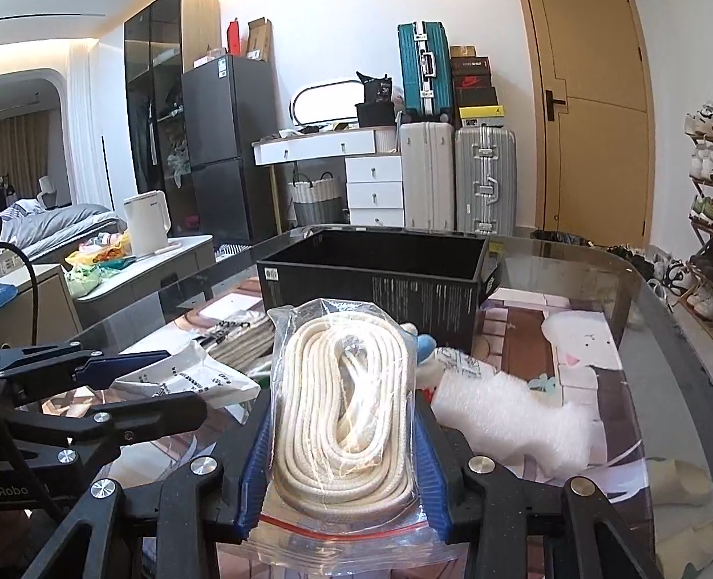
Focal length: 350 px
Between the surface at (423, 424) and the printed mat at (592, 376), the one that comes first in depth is the surface at (423, 424).
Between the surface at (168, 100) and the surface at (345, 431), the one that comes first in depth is the surface at (345, 431).
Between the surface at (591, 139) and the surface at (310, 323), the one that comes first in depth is the surface at (310, 323).
